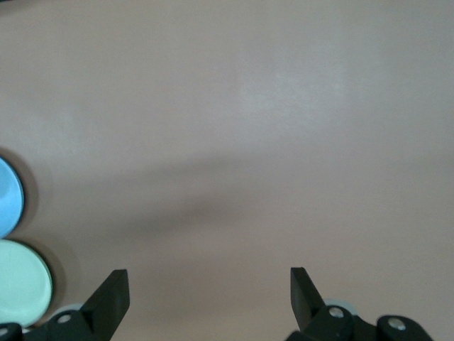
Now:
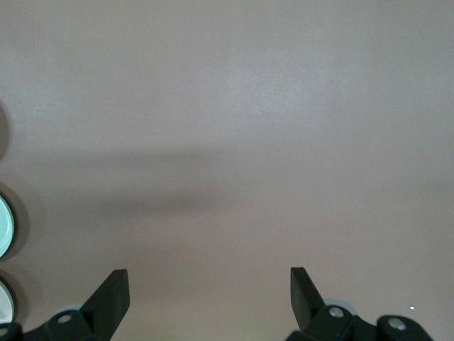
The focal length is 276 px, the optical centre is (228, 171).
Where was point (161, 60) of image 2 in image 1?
[171, 101]
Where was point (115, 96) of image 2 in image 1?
[132, 143]
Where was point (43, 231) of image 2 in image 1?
[79, 283]
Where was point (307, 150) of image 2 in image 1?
[334, 169]
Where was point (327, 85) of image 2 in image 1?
[345, 99]
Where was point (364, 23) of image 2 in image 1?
[375, 29]
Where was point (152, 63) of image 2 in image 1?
[164, 105]
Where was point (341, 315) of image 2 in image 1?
on the gripper
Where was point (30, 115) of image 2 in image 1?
[55, 172]
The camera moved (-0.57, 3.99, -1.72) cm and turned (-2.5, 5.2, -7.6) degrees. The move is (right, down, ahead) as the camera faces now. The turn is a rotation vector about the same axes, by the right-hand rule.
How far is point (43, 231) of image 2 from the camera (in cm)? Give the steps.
Same point in image 1: (79, 283)
Lens distortion: small
Without the rotation = (79, 283) rotated by (2.5, -5.2, 7.6) degrees = (34, 252)
Disparity in y = 252 - 231 = 21 px
Pixels from centre = 252 - 171 = 81 px
Depth = (focal length * move down - pixels from centre * move ahead) / disparity = (276 * 3.99 - 81 * (-1.72)) / 21 = (1101.24 - (-139.32)) / 21 = 1240.56 / 21 = 59.1 cm
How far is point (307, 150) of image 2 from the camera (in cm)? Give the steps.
Same point in image 1: (334, 169)
Lens distortion: small
Without the rotation = (334, 169) rotated by (2.5, -5.2, 7.6) degrees = (306, 169)
Disparity in y = 169 - 150 = 19 px
Pixels from centre = 169 - 171 = -2 px
Depth = (focal length * move down - pixels from centre * move ahead) / disparity = (276 * 3.99 - (-2) * (-1.72)) / 19 = (1101.24 - 3.44) / 19 = 1097.8 / 19 = 57.8 cm
